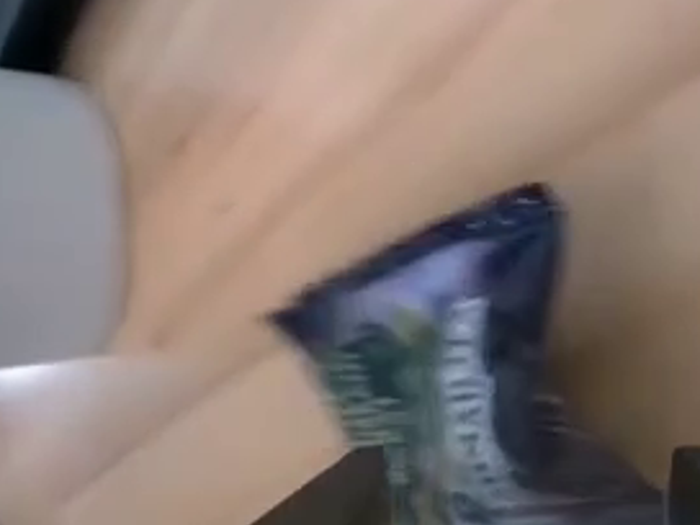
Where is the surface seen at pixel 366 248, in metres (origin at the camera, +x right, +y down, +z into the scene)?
(0.004, -0.003, 0.169)

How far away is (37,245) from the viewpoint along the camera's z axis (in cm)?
24.9

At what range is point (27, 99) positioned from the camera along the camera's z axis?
10.25 inches

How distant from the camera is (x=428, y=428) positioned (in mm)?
125

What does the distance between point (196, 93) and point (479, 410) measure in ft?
0.451

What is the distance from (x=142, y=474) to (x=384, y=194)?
14.9cm

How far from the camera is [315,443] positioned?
0.617 ft

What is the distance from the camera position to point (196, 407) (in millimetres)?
235

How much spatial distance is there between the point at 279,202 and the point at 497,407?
0.095 m

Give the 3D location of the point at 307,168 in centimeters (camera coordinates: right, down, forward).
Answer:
(-0.8, -2.0, 18.5)

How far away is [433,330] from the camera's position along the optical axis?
12.3 cm

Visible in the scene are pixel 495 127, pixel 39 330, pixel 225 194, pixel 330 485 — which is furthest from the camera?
pixel 39 330

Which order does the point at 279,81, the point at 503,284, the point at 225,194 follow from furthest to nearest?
the point at 225,194, the point at 279,81, the point at 503,284

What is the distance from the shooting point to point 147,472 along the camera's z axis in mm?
263

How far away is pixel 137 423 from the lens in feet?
0.881

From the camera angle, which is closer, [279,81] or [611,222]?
[611,222]

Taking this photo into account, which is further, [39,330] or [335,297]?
[39,330]

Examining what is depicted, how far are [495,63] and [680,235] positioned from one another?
0.045 metres

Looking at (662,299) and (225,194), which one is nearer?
(662,299)

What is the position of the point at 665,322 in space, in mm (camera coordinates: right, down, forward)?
(45, 8, 114)

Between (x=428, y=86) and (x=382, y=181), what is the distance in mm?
21

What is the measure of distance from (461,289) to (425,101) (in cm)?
4.9

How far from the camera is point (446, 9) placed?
0.485 ft
